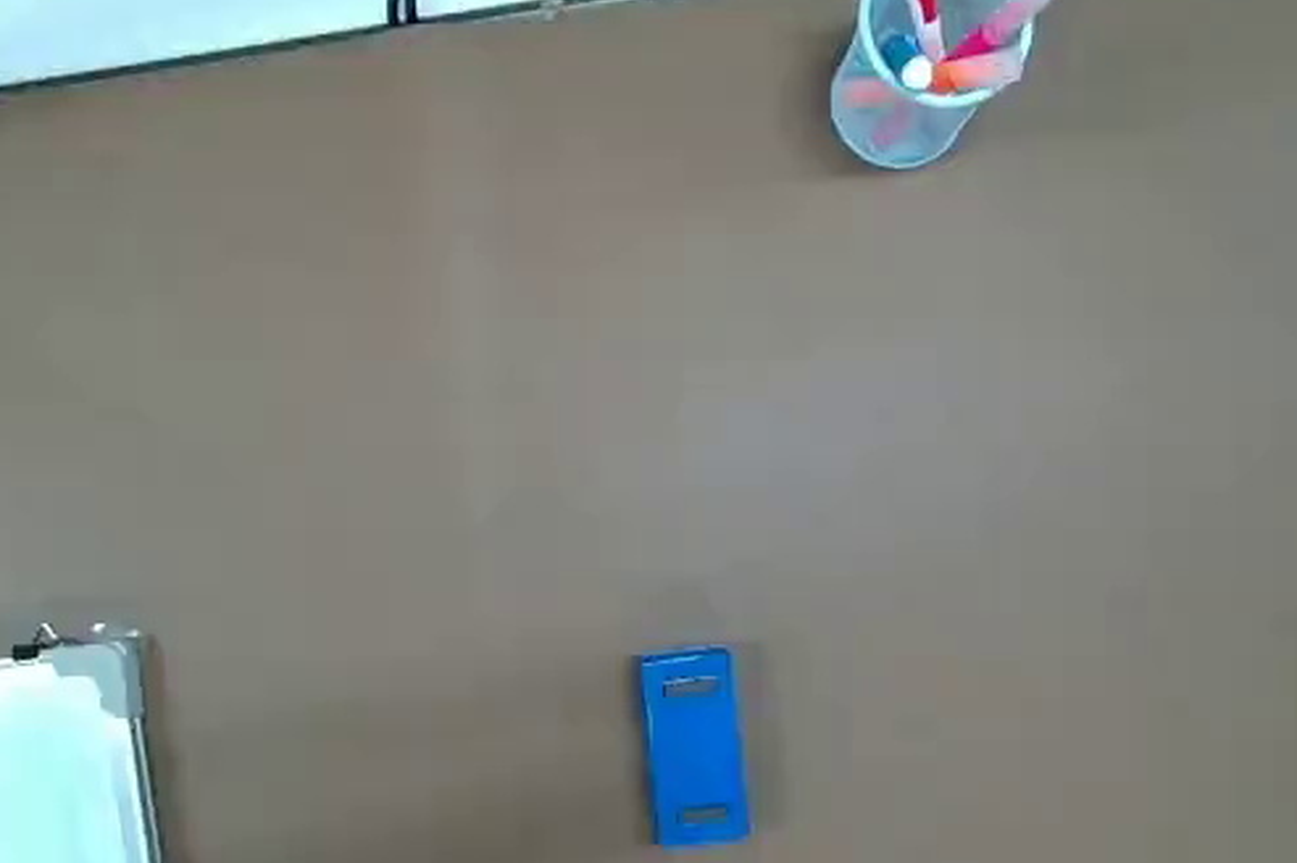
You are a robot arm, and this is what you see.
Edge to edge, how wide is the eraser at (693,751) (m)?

The eraser at (693,751): about 0.06m.

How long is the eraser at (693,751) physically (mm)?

Probably 112mm.

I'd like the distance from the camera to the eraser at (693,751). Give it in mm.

571mm, roughly.

